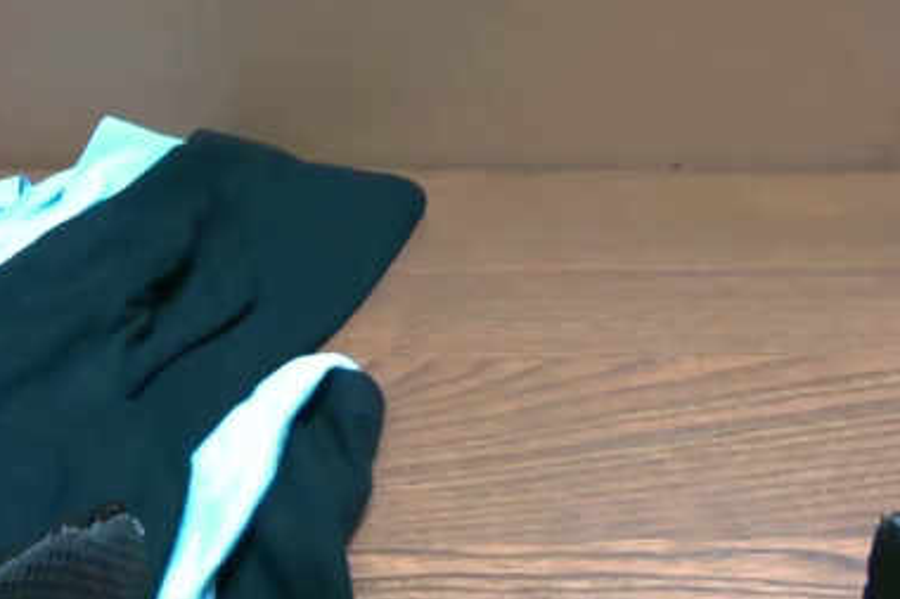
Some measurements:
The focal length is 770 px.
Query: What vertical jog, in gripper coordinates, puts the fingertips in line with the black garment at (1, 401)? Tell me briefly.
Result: It's 117 mm down in the gripper's frame.
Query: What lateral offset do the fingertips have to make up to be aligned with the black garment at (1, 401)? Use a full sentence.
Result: Relative to the jaws, the side-to-side position of the black garment at (1, 401) is 210 mm left.
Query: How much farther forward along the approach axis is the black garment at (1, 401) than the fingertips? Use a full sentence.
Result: The gripper's remaining advance to be level with the black garment at (1, 401) is 189 mm.
